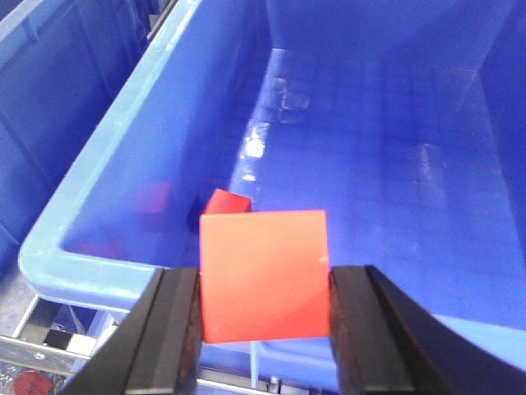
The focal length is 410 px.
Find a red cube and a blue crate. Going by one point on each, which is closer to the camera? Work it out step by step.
Red cube: at (263, 276), depth: about 10.5 cm
Blue crate: at (108, 263), depth: about 19.0 cm
Comparison: 10.5 < 19.0
Closer to the camera: red cube
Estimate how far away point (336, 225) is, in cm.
39.5
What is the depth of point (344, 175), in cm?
43.6
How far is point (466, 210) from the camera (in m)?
0.410
